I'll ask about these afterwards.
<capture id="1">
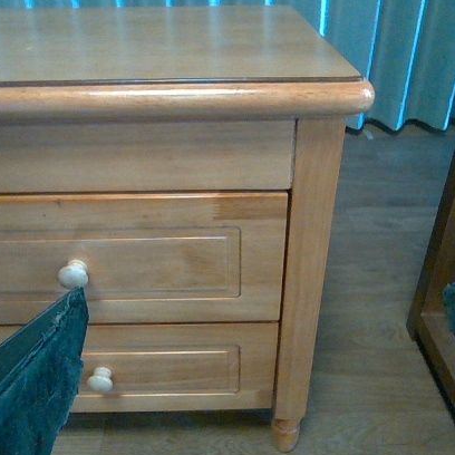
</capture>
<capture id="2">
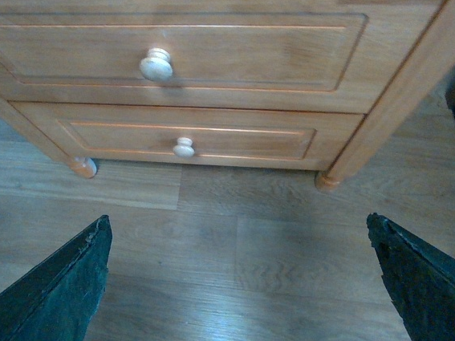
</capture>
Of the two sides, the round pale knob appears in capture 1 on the left.
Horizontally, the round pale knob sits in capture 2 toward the left.
